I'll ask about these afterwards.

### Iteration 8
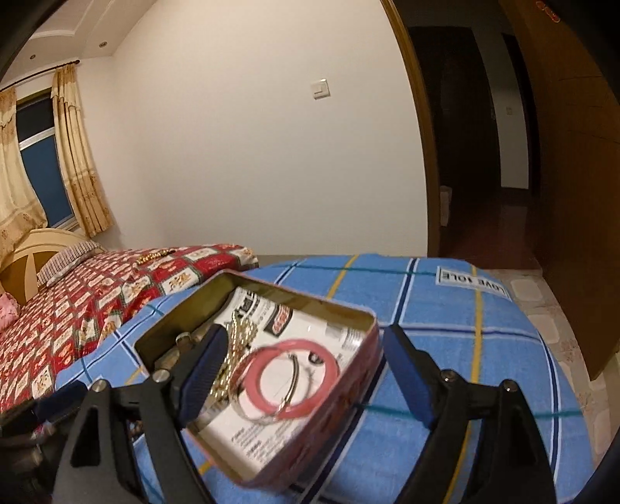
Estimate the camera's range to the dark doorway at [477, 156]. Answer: approximately 179.5 centimeters

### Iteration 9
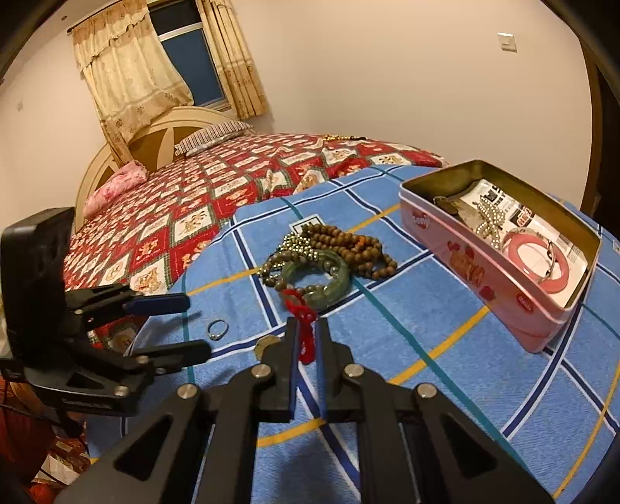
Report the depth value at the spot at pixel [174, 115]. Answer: approximately 149.3 centimeters
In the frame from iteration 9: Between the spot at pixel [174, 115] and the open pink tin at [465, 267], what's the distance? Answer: approximately 220.1 centimeters
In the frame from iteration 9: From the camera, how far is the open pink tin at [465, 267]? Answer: approximately 15.6 centimeters

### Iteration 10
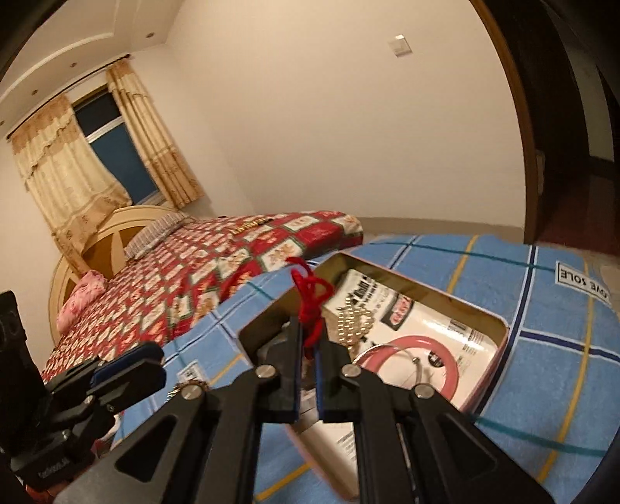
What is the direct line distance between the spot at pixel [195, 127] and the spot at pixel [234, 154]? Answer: approximately 53.2 centimeters
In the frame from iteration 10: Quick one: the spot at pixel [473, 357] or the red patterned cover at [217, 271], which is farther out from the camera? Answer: the red patterned cover at [217, 271]
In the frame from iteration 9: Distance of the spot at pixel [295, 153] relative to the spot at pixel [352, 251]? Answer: approximately 47.6 centimeters
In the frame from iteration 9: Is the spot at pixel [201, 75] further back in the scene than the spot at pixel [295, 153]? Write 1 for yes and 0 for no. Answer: 1
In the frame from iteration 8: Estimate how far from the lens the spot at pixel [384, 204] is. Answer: approximately 113.0 centimeters
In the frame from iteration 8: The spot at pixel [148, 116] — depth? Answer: approximately 134.1 centimeters
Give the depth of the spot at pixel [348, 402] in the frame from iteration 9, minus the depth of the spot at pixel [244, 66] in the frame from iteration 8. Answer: -88.6 centimeters
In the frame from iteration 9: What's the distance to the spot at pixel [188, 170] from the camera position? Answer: approximately 96.3 centimeters
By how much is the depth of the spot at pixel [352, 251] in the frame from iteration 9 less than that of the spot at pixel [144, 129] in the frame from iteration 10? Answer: 134.6 centimeters
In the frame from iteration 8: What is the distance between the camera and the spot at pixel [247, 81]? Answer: approximately 100.3 centimeters
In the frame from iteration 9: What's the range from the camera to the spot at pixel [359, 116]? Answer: approximately 151.7 centimeters
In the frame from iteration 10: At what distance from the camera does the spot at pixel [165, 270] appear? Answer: approximately 81.3 centimeters
